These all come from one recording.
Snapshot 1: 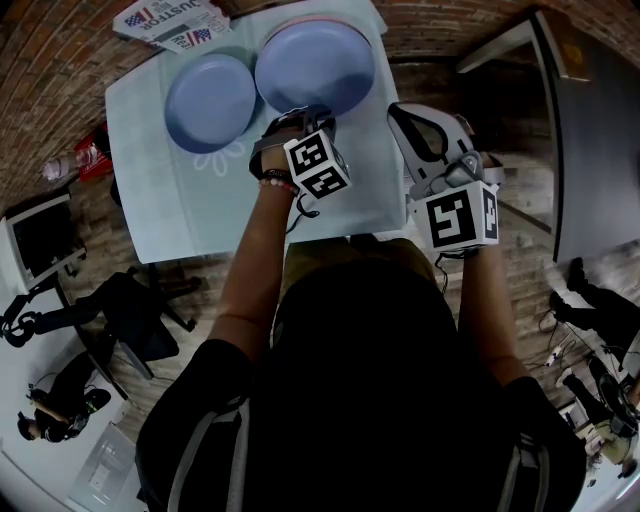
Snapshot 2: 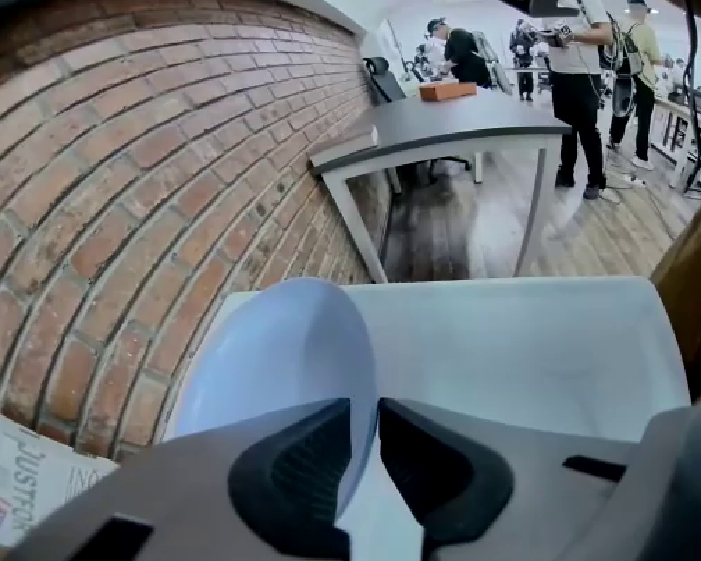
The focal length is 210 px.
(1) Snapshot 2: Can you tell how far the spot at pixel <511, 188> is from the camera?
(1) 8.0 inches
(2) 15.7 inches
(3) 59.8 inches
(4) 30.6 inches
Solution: 3
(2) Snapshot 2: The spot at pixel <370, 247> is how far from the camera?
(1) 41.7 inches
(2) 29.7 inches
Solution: 1
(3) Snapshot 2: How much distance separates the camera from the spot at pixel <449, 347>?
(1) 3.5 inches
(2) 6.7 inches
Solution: 2
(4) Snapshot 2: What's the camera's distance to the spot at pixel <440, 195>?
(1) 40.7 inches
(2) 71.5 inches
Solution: 2
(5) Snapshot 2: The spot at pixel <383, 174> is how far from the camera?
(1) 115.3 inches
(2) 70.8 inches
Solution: 2
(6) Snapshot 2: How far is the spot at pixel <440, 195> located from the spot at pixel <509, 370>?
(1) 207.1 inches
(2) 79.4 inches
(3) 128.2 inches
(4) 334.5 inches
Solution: 2
